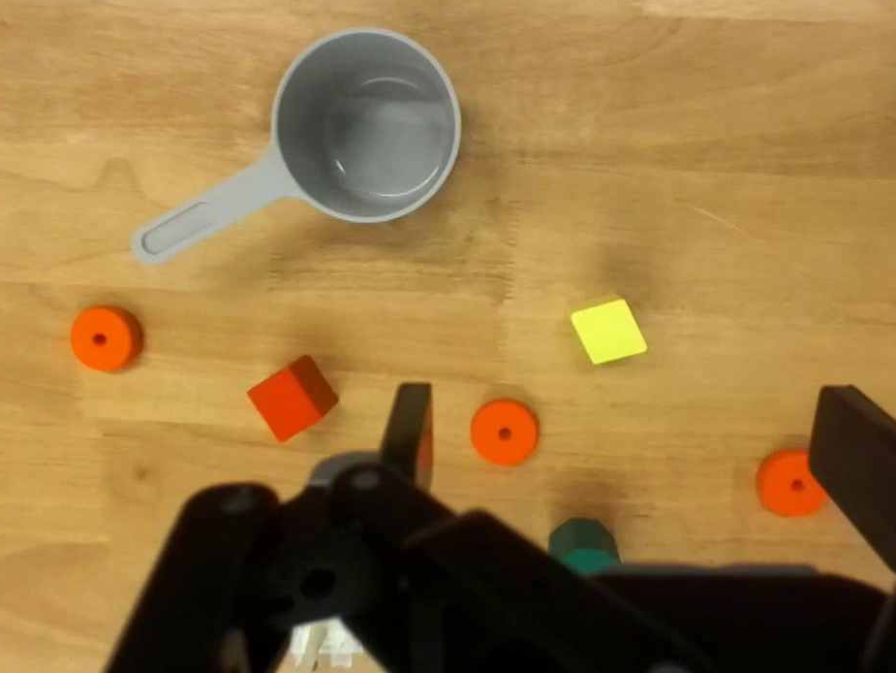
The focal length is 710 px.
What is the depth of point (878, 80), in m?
0.360
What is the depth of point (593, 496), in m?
0.400
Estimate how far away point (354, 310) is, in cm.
39.1
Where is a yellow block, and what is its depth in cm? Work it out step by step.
Pixel: (610, 333)
Endpoints: (595, 303), (620, 359)
Size in the image = sqrt((620 - 595)^2 + (359 - 303)^2) = 61 px
Physical size ≈ 3.0 cm
Distance = focal length * physical size / size in the image = 710 * 3.0 / 61 = 34.9 cm
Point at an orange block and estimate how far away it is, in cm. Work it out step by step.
Pixel: (287, 400)
Endpoints: (263, 419), (325, 378)
Size in the image = sqrt((325 - 263)^2 + (419 - 378)^2) = 74 px
Physical size ≈ 3.9 cm
Distance = focal length * physical size / size in the image = 710 * 3.9 / 74 = 37.4 cm
